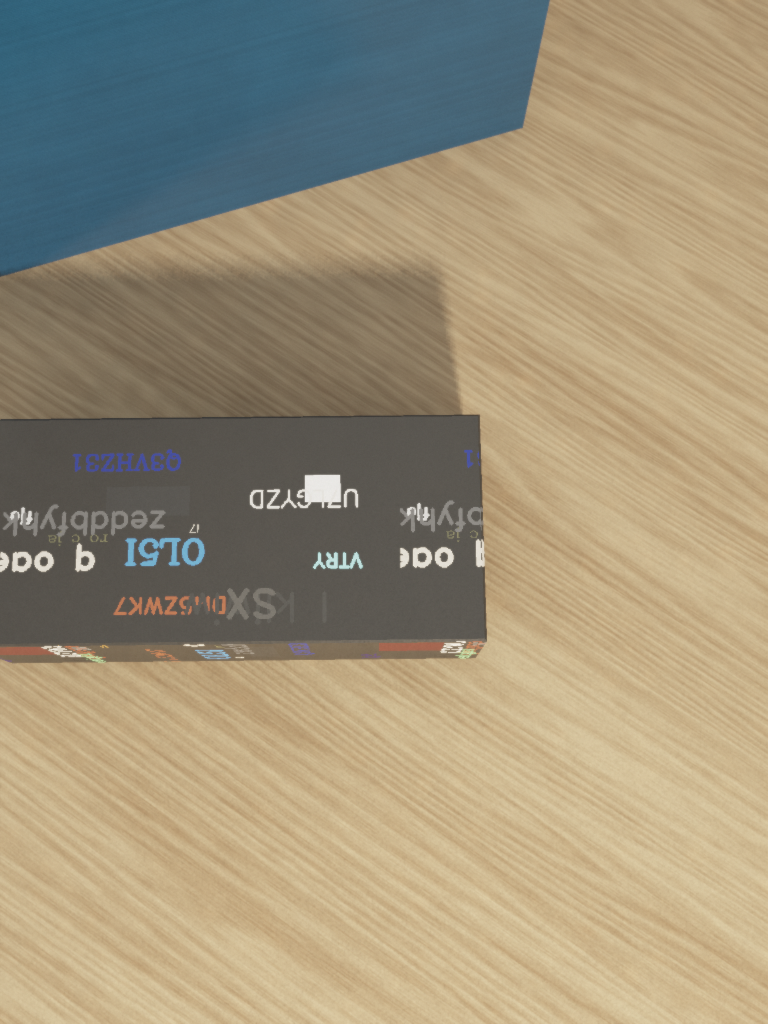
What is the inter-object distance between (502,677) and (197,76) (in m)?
0.233

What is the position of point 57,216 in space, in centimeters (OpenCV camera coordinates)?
(-12.2, -11.0, 43.2)

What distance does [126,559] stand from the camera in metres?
0.383

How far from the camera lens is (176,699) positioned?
421 mm

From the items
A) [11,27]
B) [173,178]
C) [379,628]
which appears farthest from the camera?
[173,178]

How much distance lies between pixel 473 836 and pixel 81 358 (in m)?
0.234

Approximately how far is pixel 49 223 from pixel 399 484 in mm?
171

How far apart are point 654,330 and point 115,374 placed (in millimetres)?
212

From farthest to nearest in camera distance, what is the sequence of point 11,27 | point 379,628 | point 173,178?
point 173,178, point 379,628, point 11,27

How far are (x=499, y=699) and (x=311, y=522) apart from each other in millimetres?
99

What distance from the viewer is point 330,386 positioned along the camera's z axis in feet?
1.476

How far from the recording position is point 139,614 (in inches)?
14.91

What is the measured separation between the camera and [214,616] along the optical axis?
0.379m

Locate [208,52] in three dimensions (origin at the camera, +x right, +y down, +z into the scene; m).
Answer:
(-0.056, -0.147, 0.370)

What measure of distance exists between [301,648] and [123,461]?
87 millimetres

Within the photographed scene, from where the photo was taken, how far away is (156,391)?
44.9 cm

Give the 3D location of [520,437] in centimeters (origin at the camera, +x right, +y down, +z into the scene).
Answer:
(5.3, -2.9, 44.5)

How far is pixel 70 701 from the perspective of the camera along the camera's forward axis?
0.421m

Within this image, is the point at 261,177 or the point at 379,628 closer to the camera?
the point at 379,628

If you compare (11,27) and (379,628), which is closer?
(11,27)

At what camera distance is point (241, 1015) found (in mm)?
396

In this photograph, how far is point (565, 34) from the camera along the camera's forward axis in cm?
48.7
